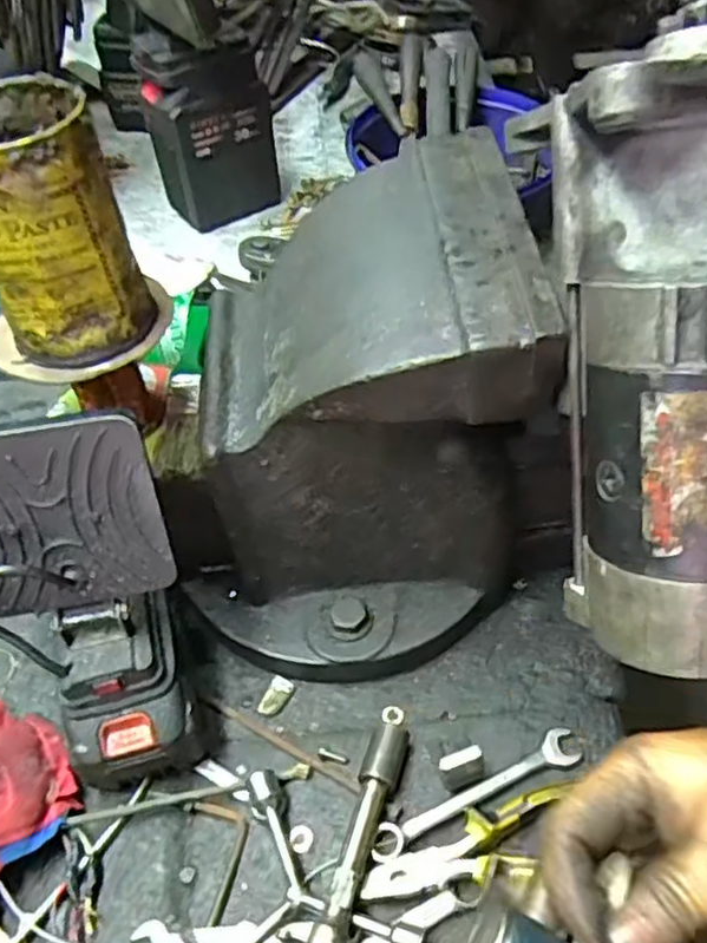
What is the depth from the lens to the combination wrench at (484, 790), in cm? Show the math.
Edge pixels: (379, 840), (577, 742)
Physical size parallel to the image plane ≈ 13.7 cm
Size in the image = √((577 − 379)² + (840 − 742)²) = 221 px
Focal length ≈ 780 px
Depth = focal length × physical size ÷ size in the image = 780 × 13.7 ÷ 221 = 48.4 cm
